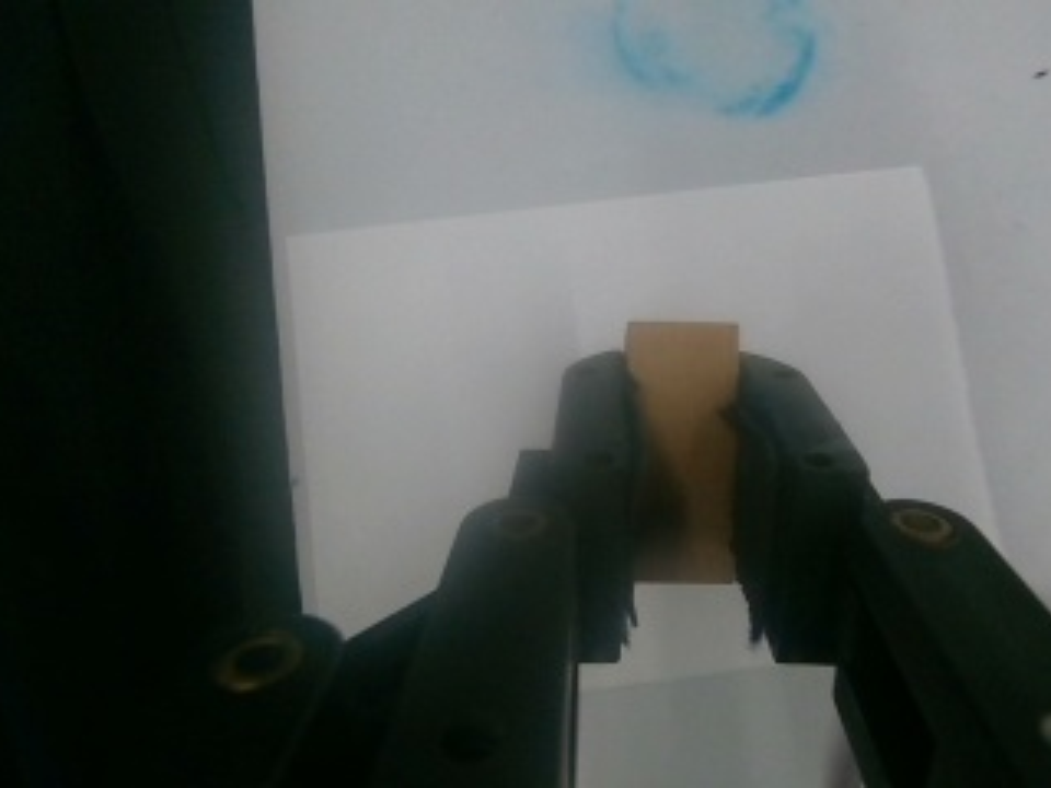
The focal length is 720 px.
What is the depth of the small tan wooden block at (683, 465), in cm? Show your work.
Real span ≈ 3.7 cm
Edge pixels: (683, 323), (683, 579)
Span in pixels = 579 - 323 = 256 px
Distance from the camera = focal length * real span / span in pixels = 720 * 3.7 / 256 = 10.4 cm
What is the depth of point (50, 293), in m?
0.150
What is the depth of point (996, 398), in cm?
16.0
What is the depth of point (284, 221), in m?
0.154
